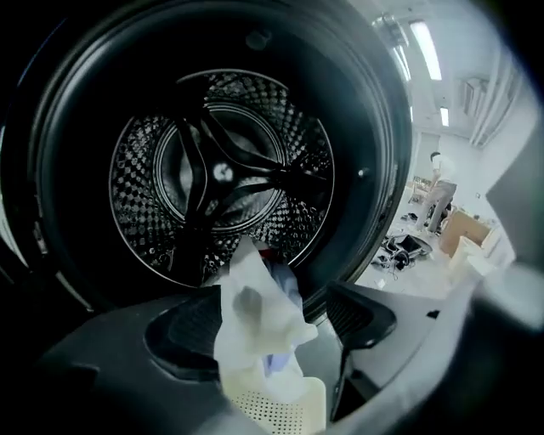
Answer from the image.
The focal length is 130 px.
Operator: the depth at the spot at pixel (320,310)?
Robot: 24 cm
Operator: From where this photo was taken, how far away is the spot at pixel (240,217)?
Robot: 51 cm
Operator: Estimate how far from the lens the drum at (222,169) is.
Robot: 41 cm
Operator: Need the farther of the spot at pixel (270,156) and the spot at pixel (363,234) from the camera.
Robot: the spot at pixel (270,156)
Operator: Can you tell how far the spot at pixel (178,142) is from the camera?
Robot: 33 cm
